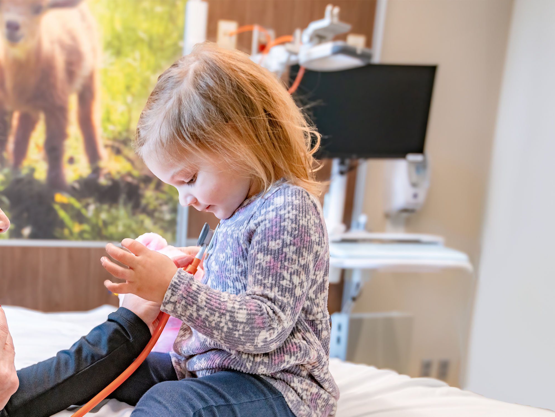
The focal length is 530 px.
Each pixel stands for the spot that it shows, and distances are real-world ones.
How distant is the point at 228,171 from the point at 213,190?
0.04 meters

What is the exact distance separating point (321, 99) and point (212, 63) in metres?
1.16

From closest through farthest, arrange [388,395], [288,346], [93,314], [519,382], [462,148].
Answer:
[288,346]
[388,395]
[93,314]
[519,382]
[462,148]

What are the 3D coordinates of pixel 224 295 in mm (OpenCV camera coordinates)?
(-87, 140, 846)

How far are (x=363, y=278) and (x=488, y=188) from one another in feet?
2.39

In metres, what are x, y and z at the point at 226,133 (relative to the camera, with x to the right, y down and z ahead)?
(-0.09, -0.13, 0.90)

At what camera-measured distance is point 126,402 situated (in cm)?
104

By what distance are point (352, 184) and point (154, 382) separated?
1.63m

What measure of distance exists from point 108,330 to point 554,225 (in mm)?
1571

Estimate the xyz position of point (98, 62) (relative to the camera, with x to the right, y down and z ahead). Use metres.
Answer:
(-0.74, -0.61, 2.11)

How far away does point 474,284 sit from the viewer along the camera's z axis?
97.2 inches

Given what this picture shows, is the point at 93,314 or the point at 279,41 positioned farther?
the point at 279,41

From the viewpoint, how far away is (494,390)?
221cm

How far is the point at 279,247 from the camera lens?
0.88 meters

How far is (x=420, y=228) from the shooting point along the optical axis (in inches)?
101

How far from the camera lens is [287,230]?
35.1 inches

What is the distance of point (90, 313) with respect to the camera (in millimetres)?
1602

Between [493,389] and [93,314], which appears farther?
[493,389]

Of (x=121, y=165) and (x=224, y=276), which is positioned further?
(x=121, y=165)

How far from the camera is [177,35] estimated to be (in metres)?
2.19

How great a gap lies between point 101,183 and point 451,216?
158cm

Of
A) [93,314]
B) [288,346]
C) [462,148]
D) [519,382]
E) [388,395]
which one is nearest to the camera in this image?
[288,346]

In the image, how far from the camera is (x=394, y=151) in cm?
217
